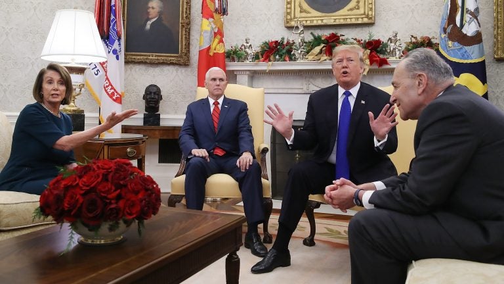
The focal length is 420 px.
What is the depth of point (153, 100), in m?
5.109
